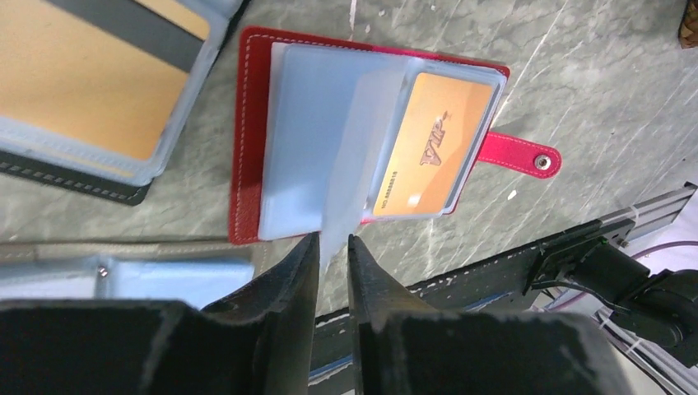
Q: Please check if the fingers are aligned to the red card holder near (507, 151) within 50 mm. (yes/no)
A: no
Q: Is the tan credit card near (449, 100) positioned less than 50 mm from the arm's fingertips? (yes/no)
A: no
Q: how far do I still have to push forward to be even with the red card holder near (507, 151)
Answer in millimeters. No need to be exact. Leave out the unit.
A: 96
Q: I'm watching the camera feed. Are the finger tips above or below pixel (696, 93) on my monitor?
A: below
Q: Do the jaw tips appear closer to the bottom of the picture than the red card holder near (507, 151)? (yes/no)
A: yes
